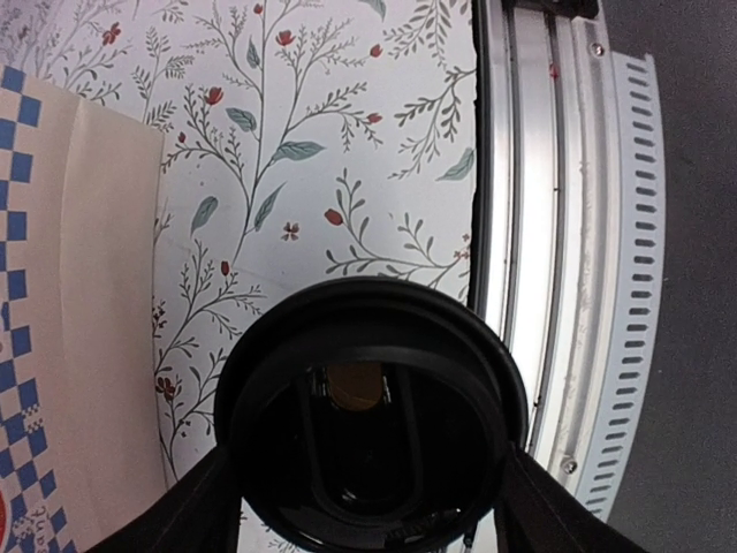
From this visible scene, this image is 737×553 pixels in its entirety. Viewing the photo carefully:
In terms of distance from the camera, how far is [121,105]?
21.5 centimetres

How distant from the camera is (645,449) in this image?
8.54 inches

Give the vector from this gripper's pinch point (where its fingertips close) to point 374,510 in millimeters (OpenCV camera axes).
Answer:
(2, 15, 2)

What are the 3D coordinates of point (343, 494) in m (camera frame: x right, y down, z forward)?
(-0.006, 0.062, 0.097)

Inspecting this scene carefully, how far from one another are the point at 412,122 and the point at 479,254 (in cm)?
8.3

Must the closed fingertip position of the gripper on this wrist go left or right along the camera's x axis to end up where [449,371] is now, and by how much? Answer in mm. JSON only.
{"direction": "right", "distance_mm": 19}

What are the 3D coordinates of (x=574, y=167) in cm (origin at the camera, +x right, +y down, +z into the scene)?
(12.5, -6.2, 20.7)

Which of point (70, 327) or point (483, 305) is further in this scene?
point (483, 305)

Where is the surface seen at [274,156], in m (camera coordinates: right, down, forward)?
(-0.052, -0.065, 0.214)

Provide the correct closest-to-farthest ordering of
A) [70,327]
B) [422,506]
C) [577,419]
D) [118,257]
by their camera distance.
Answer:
[422,506]
[70,327]
[118,257]
[577,419]

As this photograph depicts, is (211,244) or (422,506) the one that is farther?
(211,244)

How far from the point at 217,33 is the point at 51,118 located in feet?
0.426

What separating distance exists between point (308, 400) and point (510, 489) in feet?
0.184

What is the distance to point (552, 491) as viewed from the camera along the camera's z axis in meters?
0.068

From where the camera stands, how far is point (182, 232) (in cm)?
21.9

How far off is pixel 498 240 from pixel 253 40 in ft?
0.628

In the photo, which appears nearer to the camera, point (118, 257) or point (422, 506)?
point (422, 506)

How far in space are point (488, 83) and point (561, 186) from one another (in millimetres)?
74

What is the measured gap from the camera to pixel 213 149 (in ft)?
0.705

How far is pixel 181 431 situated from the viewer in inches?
8.97

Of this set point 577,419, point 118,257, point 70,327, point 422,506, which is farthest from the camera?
point 577,419

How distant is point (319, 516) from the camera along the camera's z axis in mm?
95

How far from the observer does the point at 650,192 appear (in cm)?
20.5

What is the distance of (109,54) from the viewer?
0.697 ft

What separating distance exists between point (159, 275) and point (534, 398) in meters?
0.244

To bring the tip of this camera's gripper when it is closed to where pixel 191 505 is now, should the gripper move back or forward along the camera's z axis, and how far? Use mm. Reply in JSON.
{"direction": "back", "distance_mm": 25}

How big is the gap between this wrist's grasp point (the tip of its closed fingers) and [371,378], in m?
0.025
